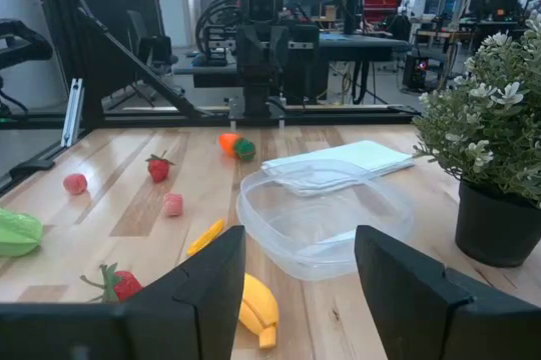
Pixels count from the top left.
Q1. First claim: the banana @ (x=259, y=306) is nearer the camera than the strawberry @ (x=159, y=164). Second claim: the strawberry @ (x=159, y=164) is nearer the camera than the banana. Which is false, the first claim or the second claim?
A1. the second claim

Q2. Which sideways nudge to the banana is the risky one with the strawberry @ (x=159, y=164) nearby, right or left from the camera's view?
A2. left

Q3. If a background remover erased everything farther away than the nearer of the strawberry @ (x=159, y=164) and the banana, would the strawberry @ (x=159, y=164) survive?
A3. no

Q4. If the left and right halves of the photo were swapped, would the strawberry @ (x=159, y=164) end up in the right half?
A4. yes

